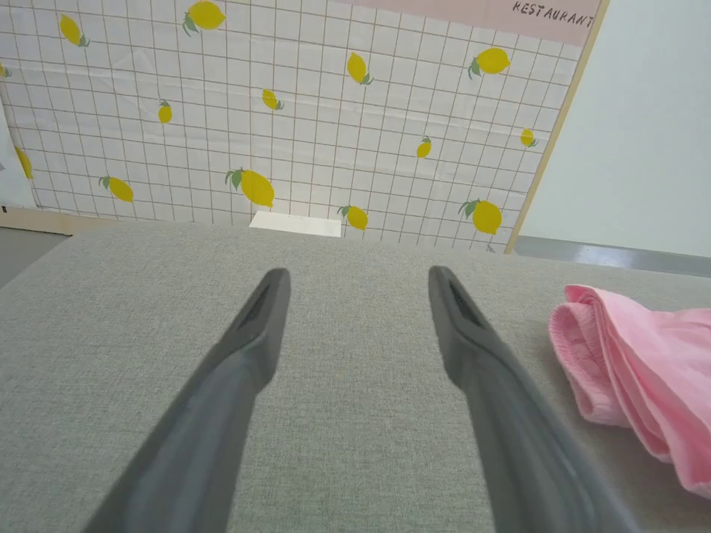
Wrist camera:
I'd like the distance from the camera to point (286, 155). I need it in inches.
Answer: 33.5 inches
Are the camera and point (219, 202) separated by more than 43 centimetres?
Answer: Yes
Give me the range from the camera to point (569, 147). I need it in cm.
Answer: 103.5 centimetres
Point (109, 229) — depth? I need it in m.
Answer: 0.396 metres
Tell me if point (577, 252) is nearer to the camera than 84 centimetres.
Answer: No
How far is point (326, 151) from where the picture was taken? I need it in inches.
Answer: 33.5 inches
